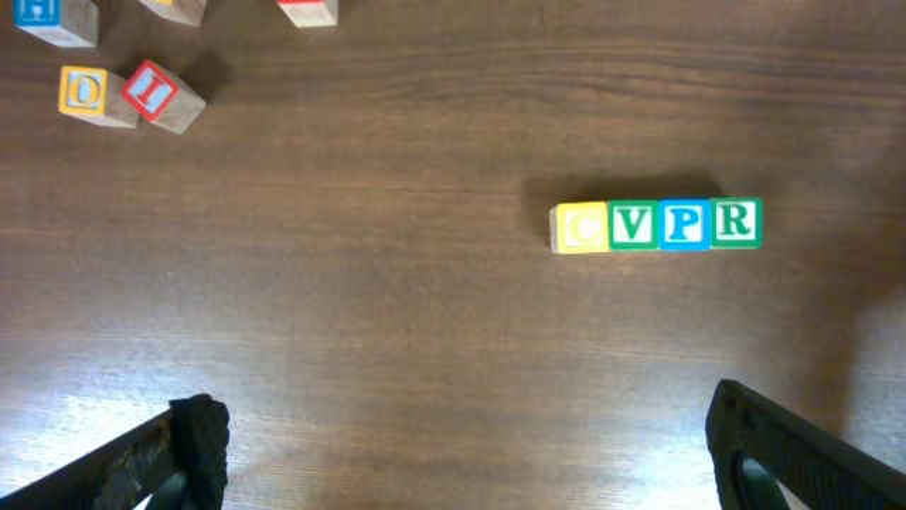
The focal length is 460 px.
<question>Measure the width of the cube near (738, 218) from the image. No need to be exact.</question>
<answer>3 centimetres.</answer>
